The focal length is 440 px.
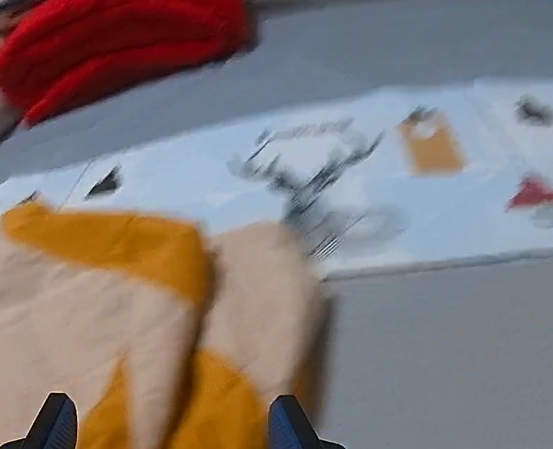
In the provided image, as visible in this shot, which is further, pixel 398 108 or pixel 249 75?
pixel 249 75

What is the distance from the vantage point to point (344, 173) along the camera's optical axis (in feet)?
1.530

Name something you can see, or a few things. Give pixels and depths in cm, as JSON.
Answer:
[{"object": "pale blue printed strip", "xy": [488, 161], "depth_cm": 42.8}, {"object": "plush red blanket", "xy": [126, 27], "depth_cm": 76.1}, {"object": "grey bed mat", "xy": [488, 409], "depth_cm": 25.0}]

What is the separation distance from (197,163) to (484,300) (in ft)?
1.270

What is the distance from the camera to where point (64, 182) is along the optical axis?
2.102 feet

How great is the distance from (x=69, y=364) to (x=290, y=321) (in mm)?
154

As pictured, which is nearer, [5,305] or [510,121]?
[5,305]

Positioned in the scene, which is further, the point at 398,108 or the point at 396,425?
the point at 398,108

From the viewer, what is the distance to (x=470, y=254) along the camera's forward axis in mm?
349

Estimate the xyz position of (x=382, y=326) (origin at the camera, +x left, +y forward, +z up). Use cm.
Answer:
(-8.2, 32.0, -7.3)

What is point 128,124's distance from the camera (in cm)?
72.9

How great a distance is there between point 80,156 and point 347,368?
593mm

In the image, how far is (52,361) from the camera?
0.271m

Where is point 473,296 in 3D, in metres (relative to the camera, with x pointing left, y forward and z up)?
(-0.158, 0.319, -0.050)

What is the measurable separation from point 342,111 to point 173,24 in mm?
411

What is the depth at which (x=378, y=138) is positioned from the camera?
0.500 metres

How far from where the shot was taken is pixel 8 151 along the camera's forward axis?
0.846m

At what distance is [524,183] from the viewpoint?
0.394 metres
